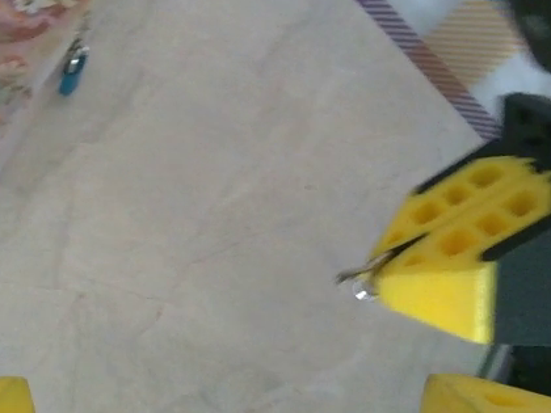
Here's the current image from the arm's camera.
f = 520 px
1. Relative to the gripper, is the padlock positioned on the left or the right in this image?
Left.
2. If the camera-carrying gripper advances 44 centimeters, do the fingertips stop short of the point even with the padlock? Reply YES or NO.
NO.
